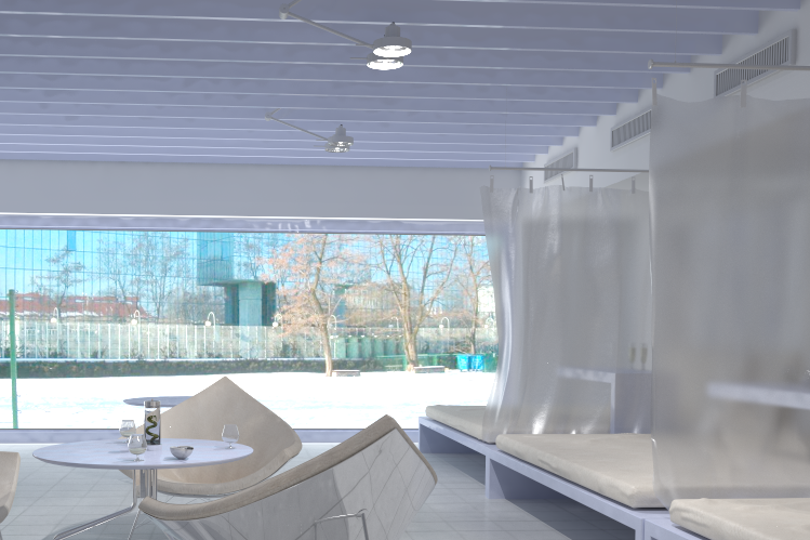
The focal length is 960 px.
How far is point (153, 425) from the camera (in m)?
3.631
